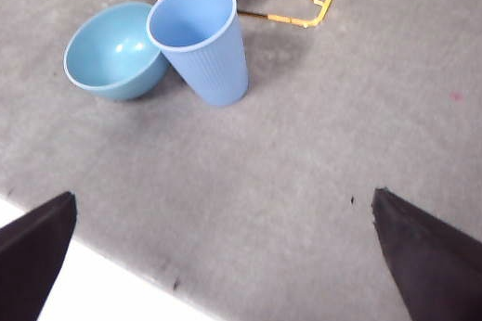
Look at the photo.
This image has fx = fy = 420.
**Need depth of the cup at column 193, row 25 from the camera. Give it in centimetres. Round it. Tell me briefly.**
Around 41cm.

**Is the cup at column 193, row 25 right of the gripper or left of it? Tell me briefly.**
Confirmed: left.

**Report fingertip-to-bowl at column 112, row 62 range. Give it in centimetres. Round it. Tell me briefly.**
About 40cm.

